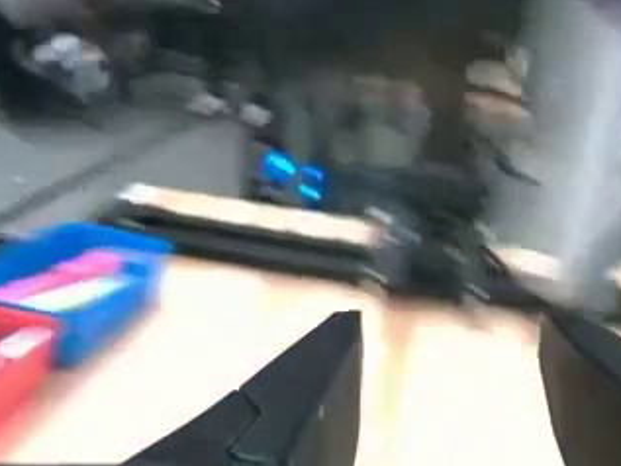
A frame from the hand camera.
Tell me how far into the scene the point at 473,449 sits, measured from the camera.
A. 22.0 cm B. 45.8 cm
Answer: B
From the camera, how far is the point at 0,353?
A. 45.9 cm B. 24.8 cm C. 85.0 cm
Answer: A
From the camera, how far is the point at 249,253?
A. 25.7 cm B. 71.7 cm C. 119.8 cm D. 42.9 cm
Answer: B
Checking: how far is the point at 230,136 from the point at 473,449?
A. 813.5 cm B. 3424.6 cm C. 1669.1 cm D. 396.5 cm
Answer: D
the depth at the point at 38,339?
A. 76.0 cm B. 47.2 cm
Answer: B
